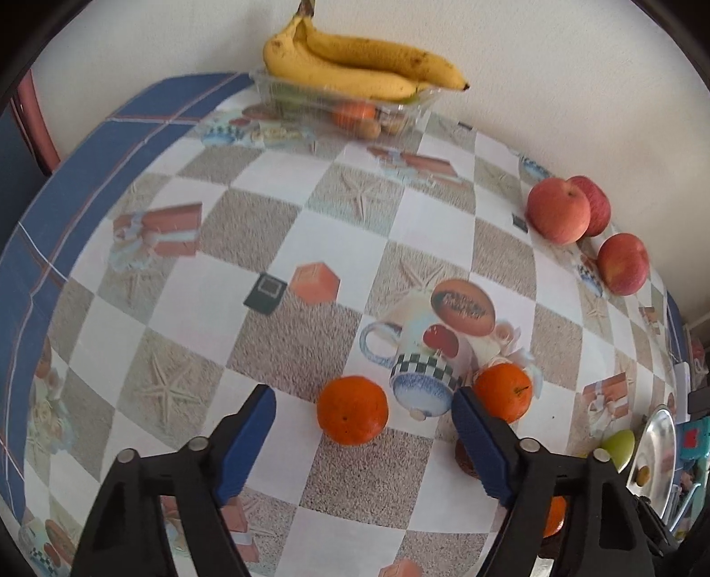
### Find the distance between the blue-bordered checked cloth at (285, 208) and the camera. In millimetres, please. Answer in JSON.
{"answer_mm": 192}

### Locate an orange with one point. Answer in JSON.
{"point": [352, 410]}

